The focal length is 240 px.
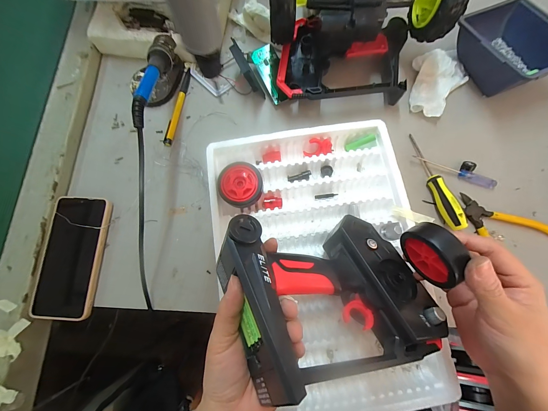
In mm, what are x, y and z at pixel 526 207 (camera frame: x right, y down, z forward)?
(364, 2, 346)

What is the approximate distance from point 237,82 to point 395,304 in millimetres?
385

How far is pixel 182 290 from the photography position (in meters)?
0.330

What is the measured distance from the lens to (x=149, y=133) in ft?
1.212

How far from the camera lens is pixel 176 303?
1.055ft

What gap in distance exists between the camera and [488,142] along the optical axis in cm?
37.5

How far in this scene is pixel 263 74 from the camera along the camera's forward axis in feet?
1.272

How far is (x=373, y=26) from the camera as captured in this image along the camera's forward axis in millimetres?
307

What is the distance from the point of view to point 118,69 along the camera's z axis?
40.9 centimetres

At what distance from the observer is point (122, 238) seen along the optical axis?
0.354m

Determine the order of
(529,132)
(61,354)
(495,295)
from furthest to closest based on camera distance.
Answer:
(61,354) → (529,132) → (495,295)

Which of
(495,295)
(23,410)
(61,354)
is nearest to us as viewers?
(495,295)

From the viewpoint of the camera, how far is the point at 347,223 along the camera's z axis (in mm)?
271

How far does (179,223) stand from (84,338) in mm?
651

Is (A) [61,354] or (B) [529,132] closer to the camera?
(B) [529,132]

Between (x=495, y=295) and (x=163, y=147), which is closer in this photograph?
(x=495, y=295)

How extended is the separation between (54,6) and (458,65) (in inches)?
31.67

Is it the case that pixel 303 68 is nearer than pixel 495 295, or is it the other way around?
pixel 495 295

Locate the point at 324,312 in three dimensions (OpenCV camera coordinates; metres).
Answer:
(0.061, 0.130, 0.292)

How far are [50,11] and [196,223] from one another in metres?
0.603

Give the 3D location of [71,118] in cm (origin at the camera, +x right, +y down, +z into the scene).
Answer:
(-31.2, -13.4, 37.1)

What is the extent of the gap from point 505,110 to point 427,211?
22.3 centimetres

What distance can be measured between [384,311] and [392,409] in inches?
4.90
